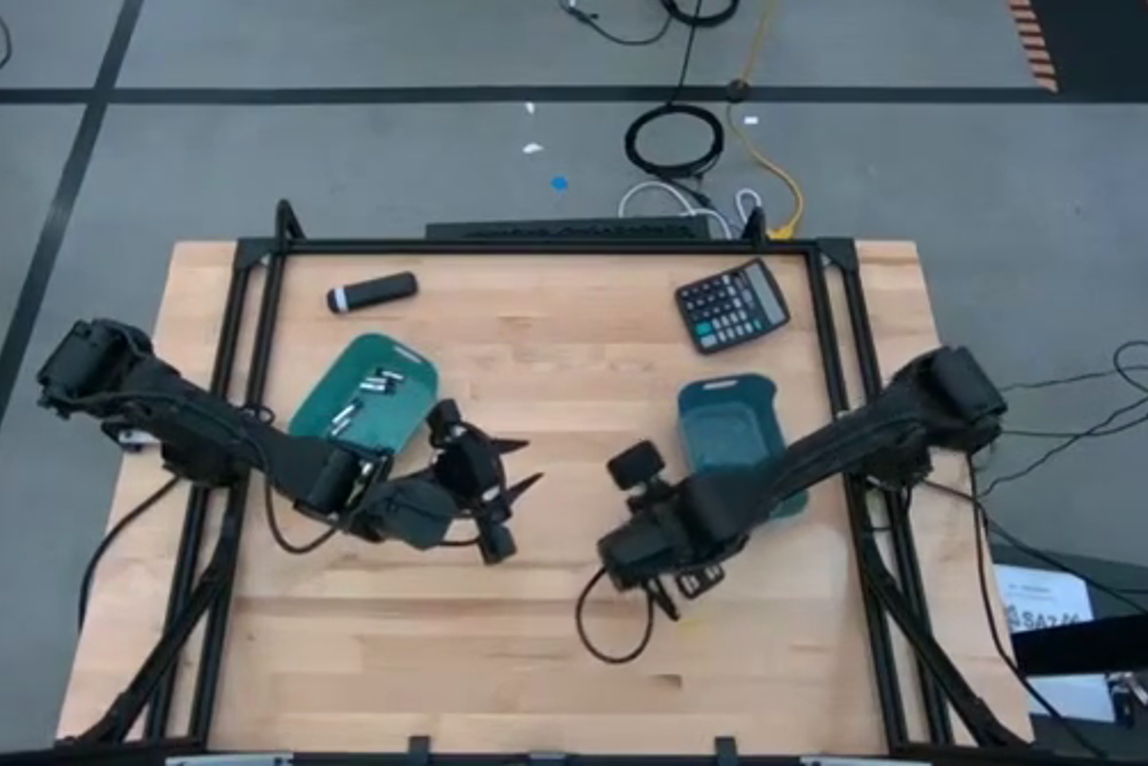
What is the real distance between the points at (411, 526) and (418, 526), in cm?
0.6
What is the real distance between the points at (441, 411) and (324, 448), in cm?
13.5
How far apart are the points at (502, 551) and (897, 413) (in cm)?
39.5
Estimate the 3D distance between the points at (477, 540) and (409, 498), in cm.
14.9
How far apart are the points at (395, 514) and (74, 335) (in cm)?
34.5
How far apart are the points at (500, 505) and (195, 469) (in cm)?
38.8
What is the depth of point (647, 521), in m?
0.735
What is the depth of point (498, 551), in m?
0.750
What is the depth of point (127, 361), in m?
0.709
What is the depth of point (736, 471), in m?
0.669
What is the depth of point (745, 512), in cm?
65.6
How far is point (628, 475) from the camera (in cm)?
83.5
